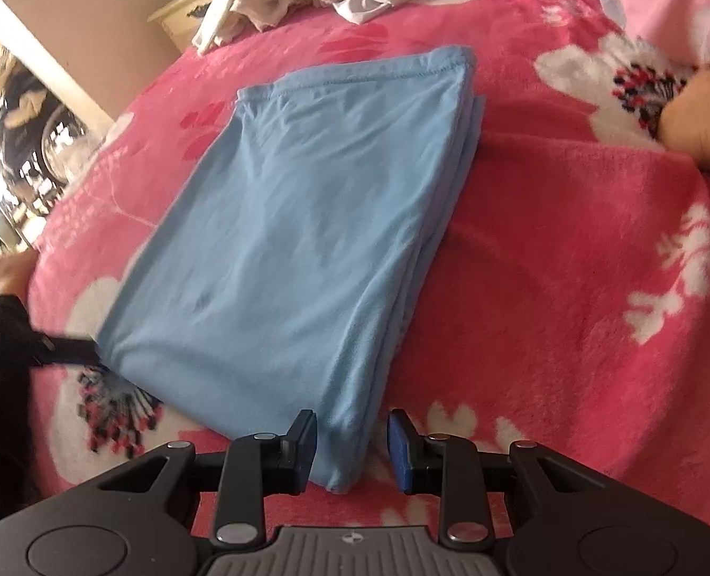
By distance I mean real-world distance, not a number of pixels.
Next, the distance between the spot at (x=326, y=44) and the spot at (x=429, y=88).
25.8 centimeters.

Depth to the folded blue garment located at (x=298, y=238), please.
22.4 centimeters.

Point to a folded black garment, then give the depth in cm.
I can't see the folded black garment here.

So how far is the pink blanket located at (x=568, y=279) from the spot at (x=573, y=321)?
2.2 centimeters.

